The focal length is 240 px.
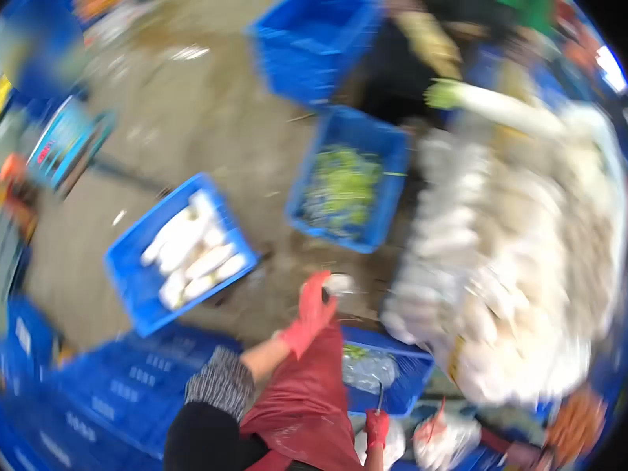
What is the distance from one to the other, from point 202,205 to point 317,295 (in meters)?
0.571

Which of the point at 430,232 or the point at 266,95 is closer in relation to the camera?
the point at 430,232

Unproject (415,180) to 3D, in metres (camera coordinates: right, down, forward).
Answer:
(0.484, -0.260, 1.057)

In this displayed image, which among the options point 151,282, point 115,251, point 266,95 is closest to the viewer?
point 115,251

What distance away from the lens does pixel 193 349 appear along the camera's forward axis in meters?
0.955

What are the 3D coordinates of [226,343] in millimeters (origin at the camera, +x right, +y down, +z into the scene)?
(-478, 606, 1187)

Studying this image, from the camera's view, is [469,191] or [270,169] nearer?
[469,191]

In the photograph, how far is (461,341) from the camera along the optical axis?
1.681 ft

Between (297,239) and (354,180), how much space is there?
1.435ft

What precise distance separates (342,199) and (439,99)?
84.2 cm

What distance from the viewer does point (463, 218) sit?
755 millimetres

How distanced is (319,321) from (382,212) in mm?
709

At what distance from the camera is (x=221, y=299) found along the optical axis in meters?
1.207

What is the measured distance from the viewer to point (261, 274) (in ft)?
4.032

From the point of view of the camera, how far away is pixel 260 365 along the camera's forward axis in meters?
0.424

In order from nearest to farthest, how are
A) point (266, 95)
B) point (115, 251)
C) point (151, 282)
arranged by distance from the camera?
point (115, 251) → point (151, 282) → point (266, 95)

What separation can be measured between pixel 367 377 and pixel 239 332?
2.553ft

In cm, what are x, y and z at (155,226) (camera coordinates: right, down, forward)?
(-67.2, -4.4, 86.4)

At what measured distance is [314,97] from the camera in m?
1.095

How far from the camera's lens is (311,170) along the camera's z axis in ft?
3.869

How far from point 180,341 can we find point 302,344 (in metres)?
0.845

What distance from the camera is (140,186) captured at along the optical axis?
1.301m

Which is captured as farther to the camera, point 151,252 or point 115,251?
point 151,252
